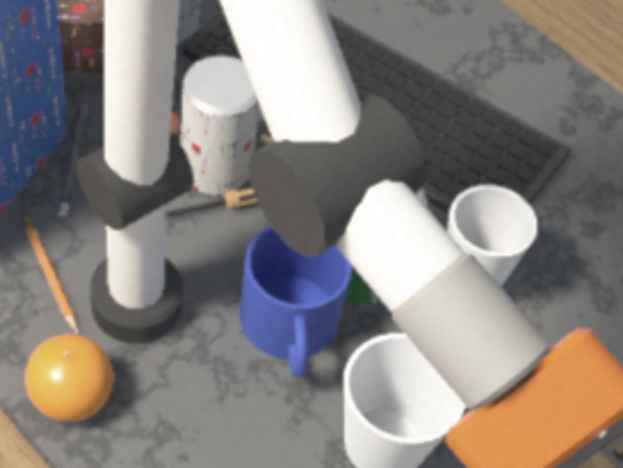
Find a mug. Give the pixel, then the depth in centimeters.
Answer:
(297, 286), 111.3 centimeters

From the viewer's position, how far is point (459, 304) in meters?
0.612

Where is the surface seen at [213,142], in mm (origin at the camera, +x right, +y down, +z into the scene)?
(-85, -79, 1096)

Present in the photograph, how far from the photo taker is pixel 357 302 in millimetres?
1108

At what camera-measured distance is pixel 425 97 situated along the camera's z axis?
48.58 inches

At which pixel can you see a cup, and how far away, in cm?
(491,227), 111.2 cm

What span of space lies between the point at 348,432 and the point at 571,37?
5.936 feet

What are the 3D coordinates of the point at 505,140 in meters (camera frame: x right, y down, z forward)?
(0.178, -0.087, 1.213)

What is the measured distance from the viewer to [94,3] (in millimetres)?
1185

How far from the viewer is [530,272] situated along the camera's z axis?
115.3cm

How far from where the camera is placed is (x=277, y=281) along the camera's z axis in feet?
3.653

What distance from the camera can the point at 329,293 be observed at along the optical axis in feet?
3.624

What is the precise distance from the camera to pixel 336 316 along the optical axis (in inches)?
41.49
